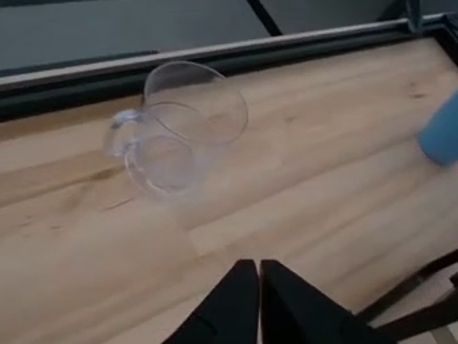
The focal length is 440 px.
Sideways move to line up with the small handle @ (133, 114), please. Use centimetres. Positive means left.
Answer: 6.6
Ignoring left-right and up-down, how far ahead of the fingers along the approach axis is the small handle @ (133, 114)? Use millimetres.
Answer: 189
